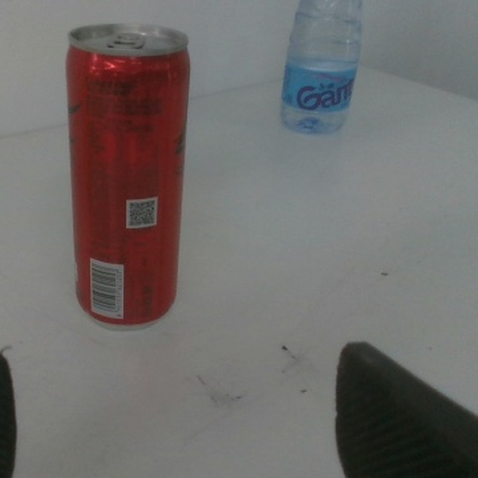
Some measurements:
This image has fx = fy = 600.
**Determine whether the gripper is lined up with the can at column 125, row 173 to a tolerance of 30 millimetres.**
Yes

**Determine if the end effector, advanced 70 millimetres along its pointing direction, would still be short of the can at column 125, row 173.**
Yes

